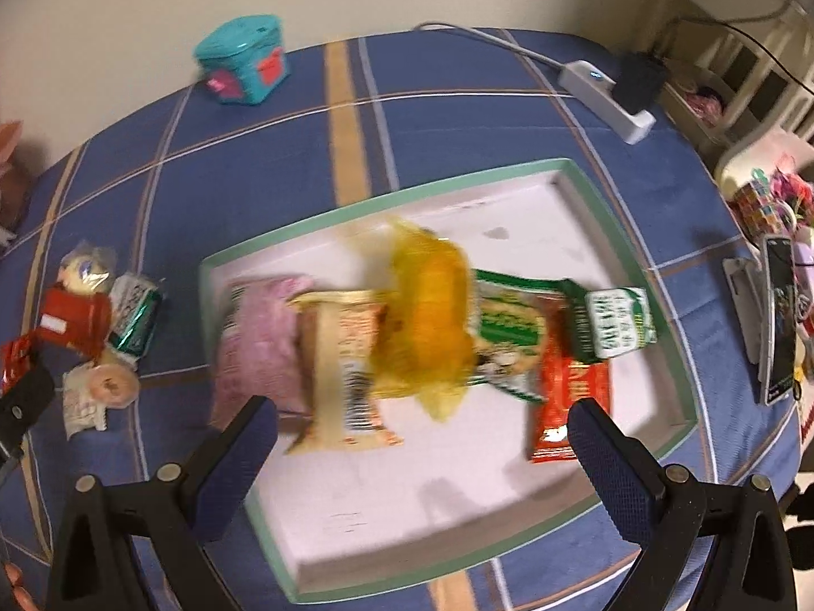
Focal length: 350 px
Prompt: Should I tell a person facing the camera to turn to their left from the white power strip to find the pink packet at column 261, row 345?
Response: no

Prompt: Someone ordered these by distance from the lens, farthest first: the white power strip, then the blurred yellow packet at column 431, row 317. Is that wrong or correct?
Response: correct

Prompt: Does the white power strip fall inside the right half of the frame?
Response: yes

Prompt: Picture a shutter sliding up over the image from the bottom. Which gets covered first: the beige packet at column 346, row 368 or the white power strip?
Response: the beige packet

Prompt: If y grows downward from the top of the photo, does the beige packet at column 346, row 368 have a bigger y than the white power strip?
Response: yes

